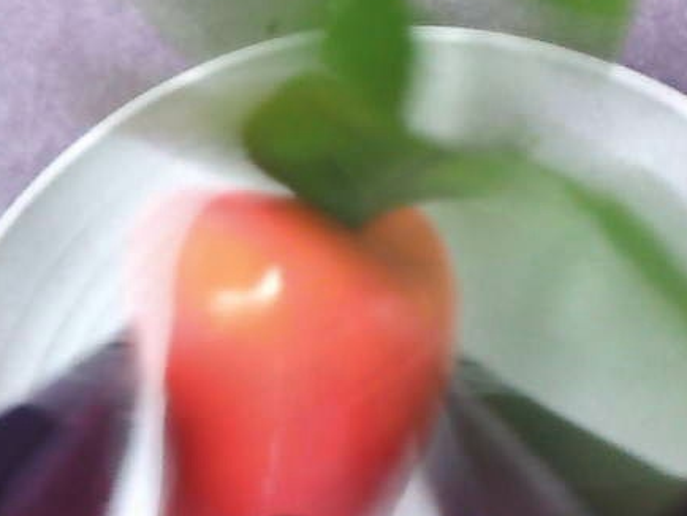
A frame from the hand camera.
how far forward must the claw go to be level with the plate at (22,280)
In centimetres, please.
About 5.2cm.
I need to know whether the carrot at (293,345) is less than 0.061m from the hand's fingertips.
Yep
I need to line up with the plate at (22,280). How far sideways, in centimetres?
6.6cm left or so.
